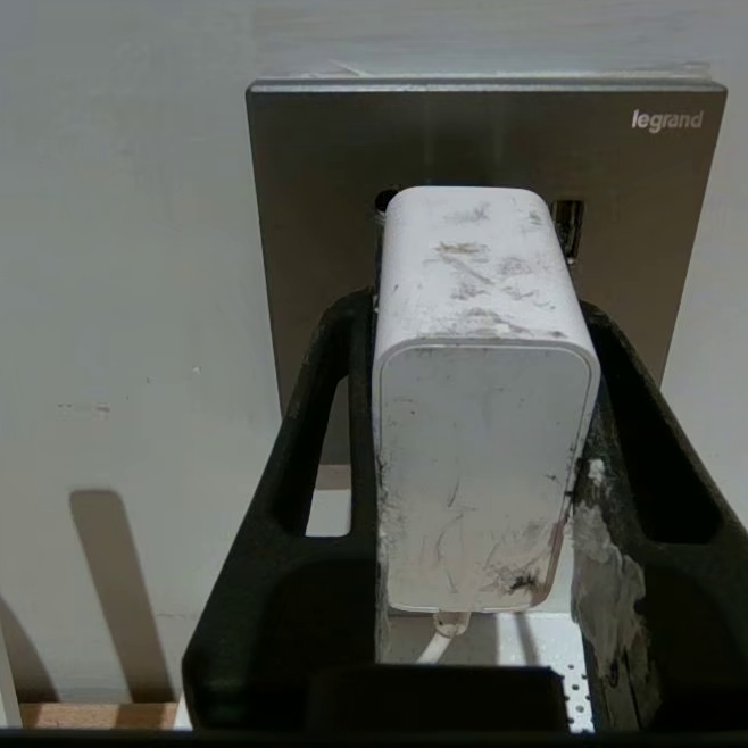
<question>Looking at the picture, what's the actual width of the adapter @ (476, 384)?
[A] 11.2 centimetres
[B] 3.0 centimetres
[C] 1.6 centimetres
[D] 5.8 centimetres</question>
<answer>B</answer>
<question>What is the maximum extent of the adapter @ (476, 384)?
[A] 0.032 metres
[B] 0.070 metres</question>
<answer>B</answer>
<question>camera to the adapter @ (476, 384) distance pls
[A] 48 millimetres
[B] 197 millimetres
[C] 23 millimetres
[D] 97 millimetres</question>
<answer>D</answer>
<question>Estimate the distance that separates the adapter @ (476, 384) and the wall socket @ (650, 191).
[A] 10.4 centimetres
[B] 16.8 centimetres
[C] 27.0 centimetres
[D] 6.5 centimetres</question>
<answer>D</answer>
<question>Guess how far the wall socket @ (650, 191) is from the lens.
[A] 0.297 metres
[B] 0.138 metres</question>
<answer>B</answer>
